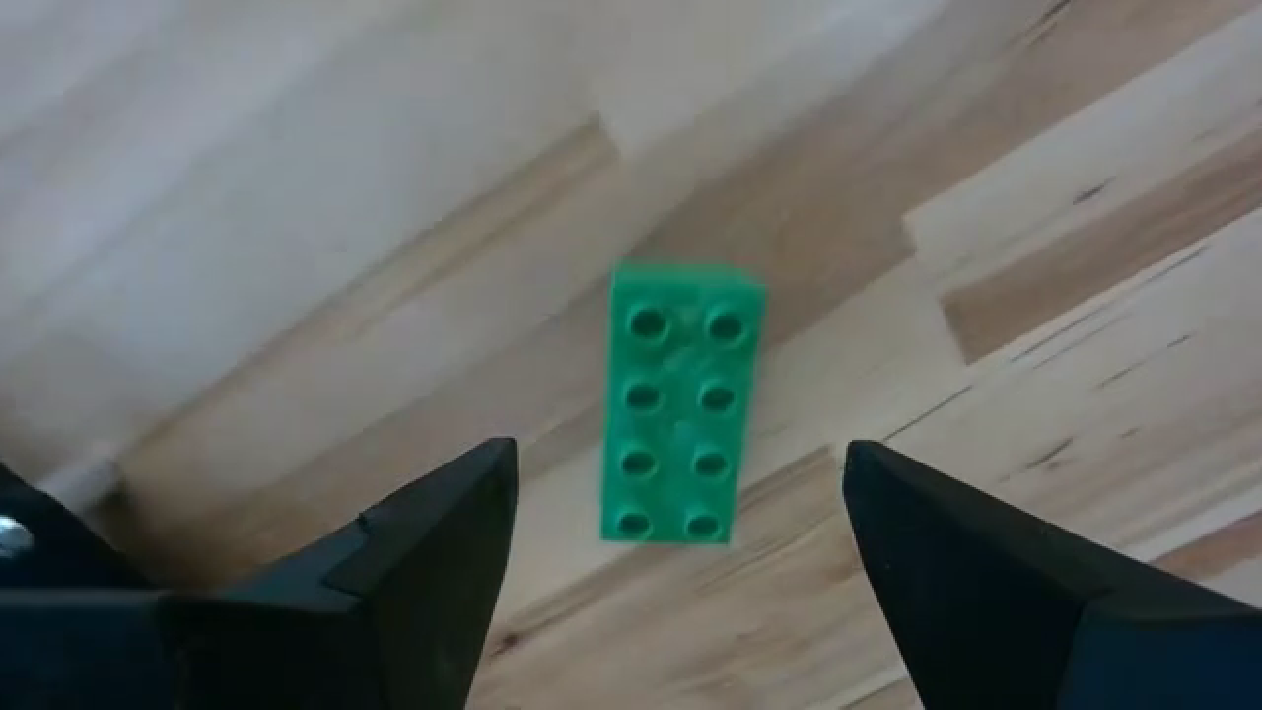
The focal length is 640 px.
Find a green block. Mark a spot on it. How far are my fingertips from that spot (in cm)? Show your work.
Where the fingertips would meet: pixel (694, 472), depth ≈ 11.0 cm
Green block: pixel (685, 308), depth ≈ 12.9 cm
Forward = object depth - fingertip depth = 12.9 - 11.0 = 1.9 cm
Right of the fingertips ≈ 0.0 cm
Down from the fingertips ≈ -3.0 cm
Straight-line distance = √(forward² + right² + down²) = √(1.9² + 0.0² + (-3.0)²) = 3.6 cm
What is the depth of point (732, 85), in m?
0.133
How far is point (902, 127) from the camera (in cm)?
13.7
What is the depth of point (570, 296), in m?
0.148
